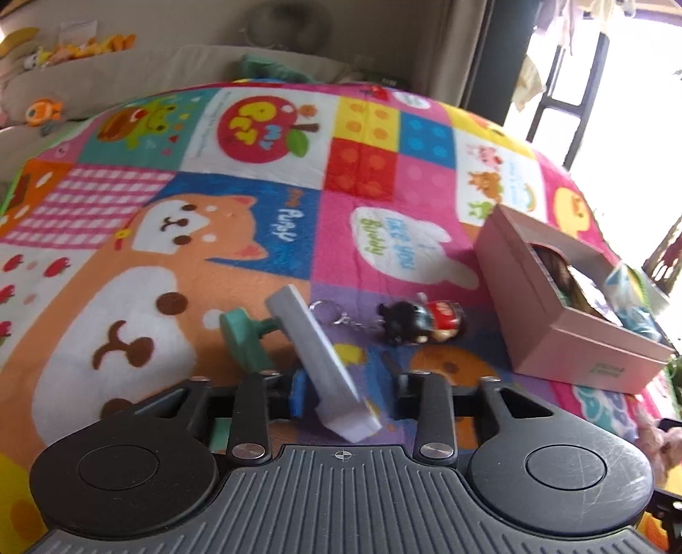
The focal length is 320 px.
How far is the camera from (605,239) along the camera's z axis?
0.51 metres

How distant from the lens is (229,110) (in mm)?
402

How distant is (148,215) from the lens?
0.900 feet

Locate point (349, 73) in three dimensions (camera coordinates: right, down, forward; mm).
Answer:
(23, -700, 914)

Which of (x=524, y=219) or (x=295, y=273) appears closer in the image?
(x=295, y=273)

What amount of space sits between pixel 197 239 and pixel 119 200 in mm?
158

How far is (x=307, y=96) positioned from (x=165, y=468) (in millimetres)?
504

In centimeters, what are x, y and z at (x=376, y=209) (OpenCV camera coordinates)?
(4.2, -9.0, 38.9)

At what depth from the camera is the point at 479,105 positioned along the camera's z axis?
2.936 ft

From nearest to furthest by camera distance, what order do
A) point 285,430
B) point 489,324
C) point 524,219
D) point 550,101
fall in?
1. point 285,430
2. point 489,324
3. point 524,219
4. point 550,101

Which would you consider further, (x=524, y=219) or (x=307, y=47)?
(x=307, y=47)

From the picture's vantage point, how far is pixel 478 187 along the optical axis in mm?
457

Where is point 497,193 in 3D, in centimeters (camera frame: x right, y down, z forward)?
(25.2, -14.3, 46.2)

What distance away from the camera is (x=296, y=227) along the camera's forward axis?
305 mm

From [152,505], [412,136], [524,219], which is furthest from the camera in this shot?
[412,136]

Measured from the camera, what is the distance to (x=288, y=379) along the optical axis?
0.10 meters

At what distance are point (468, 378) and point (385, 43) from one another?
132.3 cm

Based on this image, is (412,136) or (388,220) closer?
(388,220)

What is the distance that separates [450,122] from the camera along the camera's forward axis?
19.14 inches

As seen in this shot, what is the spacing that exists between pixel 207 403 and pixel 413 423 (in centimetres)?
12.5

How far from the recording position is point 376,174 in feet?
1.39

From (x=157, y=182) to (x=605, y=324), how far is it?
1.600 feet
